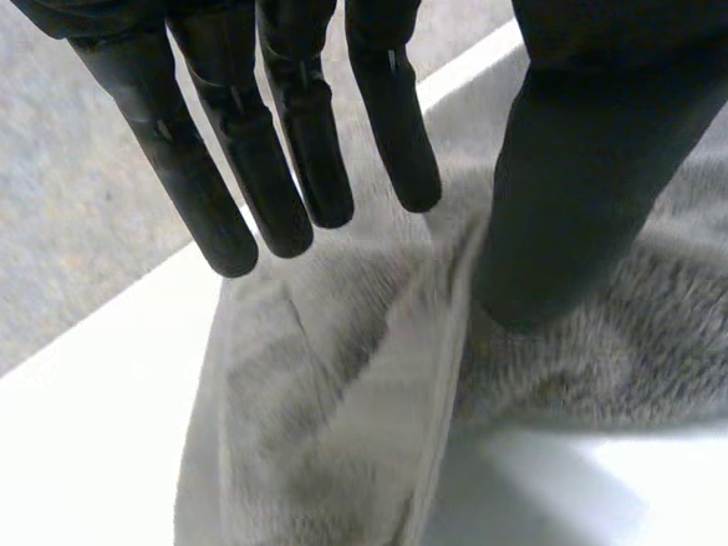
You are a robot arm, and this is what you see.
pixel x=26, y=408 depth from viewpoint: 18.4 inches.
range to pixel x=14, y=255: 21.4 inches.
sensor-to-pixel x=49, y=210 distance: 21.7 inches.
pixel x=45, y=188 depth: 21.4 inches.
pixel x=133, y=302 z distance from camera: 21.9 inches.
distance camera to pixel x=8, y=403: 19.3 inches.
